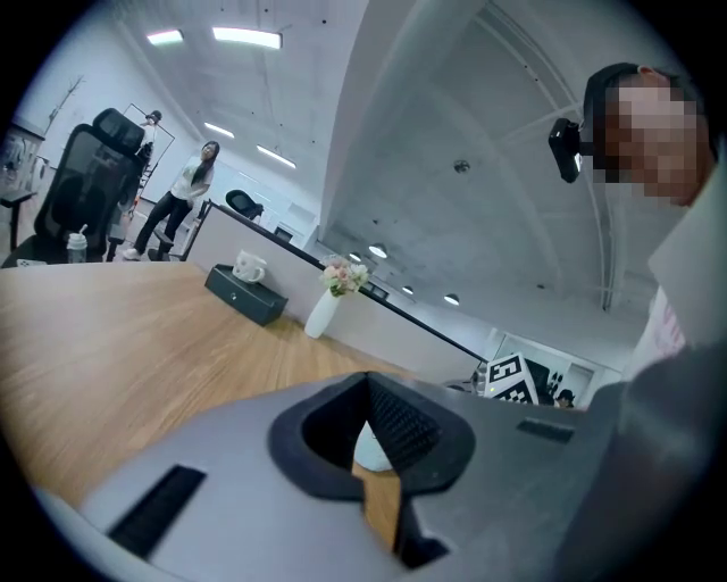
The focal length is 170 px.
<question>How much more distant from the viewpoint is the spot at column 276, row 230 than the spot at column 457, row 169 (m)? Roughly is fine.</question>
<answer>2.9</answer>
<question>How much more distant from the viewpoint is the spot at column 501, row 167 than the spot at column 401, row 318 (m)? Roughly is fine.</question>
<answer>1.0</answer>
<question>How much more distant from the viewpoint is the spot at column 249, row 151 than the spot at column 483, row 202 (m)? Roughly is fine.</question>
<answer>1.1</answer>
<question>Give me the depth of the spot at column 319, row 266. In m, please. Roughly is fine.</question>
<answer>0.7</answer>
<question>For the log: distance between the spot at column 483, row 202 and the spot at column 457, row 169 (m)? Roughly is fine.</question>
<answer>1.3</answer>
